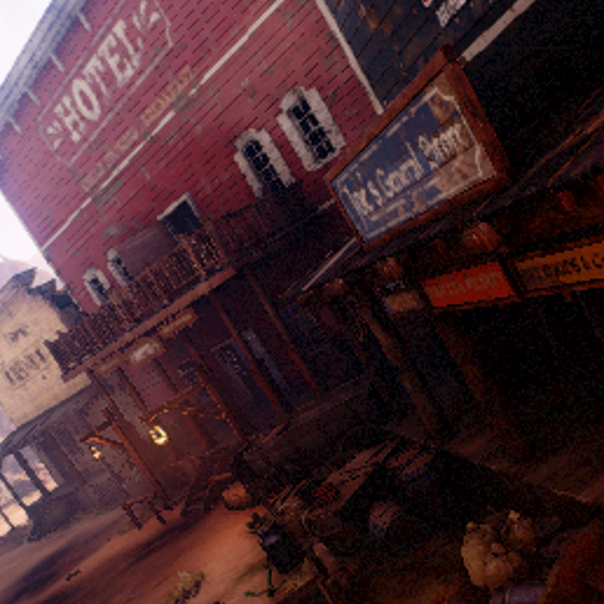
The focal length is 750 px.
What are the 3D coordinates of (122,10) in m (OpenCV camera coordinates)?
(-4.18, -7.01, 20.41)

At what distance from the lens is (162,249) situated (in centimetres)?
2300

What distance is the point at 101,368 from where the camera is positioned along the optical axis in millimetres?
22390

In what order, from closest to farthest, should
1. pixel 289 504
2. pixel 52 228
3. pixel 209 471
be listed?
1. pixel 289 504
2. pixel 209 471
3. pixel 52 228

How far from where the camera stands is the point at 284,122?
59.9 feet

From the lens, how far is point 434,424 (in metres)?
10.2

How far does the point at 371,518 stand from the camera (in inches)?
403

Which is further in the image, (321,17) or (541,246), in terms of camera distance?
(321,17)

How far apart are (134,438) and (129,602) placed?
914 cm

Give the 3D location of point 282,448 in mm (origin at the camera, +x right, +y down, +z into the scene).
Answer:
(-317, 2746, 13867)

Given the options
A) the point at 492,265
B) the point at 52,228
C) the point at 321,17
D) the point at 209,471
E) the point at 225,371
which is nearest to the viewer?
the point at 492,265

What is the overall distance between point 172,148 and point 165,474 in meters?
9.80

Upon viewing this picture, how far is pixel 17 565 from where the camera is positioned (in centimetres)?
2833

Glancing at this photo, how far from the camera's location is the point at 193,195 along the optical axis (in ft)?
71.0

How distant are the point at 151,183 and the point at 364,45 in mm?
13236

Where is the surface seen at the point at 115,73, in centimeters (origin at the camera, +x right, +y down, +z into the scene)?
(-466, -583, 2161)

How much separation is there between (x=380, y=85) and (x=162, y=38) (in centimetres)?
1076

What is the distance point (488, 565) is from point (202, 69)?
15.2 meters

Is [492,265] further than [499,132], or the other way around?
[499,132]

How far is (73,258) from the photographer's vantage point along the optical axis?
27.3 metres

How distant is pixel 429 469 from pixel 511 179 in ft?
19.6

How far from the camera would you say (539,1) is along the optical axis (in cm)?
668

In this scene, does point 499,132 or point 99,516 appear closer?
point 499,132
